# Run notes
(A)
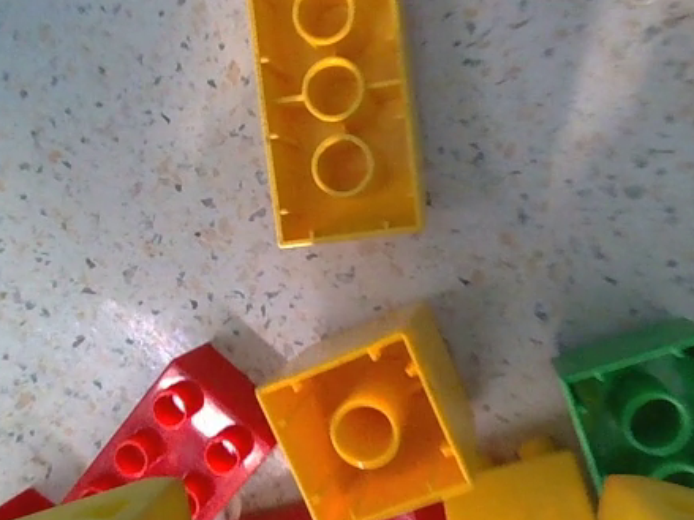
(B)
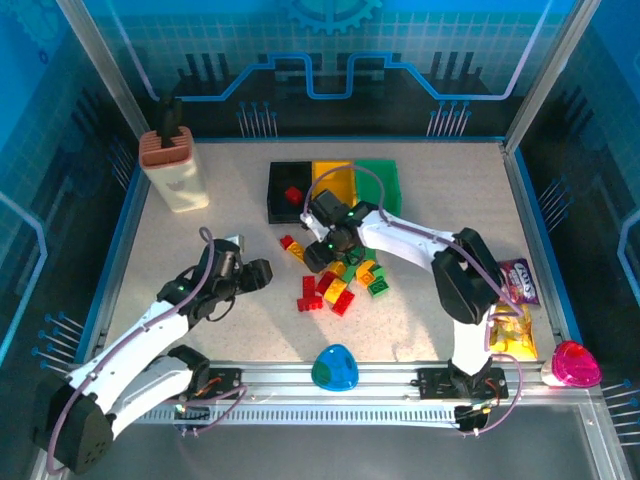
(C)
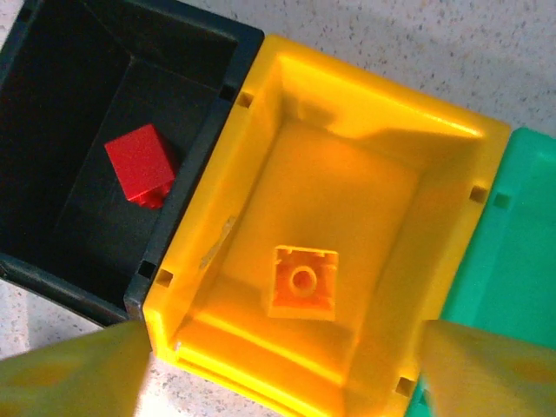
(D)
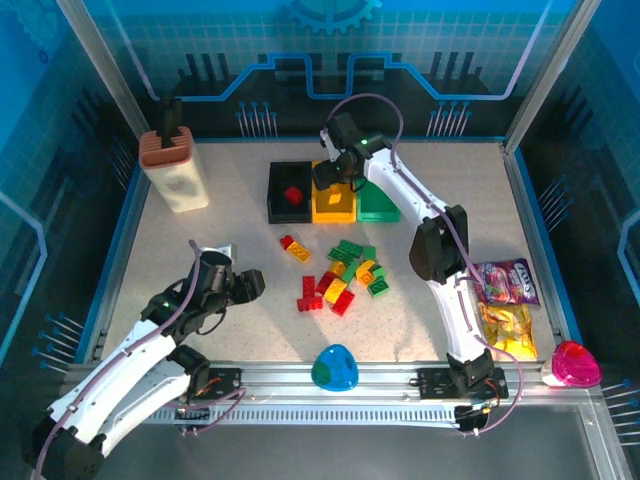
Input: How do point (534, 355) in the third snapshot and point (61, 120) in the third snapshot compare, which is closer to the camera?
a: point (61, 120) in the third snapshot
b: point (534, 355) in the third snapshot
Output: b
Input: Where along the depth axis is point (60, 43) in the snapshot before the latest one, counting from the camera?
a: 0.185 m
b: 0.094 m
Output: a
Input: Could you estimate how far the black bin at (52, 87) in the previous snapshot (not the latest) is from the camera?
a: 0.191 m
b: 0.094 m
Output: a
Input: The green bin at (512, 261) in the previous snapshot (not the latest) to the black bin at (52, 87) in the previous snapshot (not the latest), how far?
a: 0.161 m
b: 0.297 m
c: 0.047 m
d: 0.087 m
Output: b
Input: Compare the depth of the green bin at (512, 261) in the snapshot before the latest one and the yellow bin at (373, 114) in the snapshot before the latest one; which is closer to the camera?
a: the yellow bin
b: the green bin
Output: a
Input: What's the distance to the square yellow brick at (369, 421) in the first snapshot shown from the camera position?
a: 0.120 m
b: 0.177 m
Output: a
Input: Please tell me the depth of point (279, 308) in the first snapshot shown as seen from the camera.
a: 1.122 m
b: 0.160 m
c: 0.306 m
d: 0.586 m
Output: b
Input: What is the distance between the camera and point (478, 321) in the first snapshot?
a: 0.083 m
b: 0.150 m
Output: b
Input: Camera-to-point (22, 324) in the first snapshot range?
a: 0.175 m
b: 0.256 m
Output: a
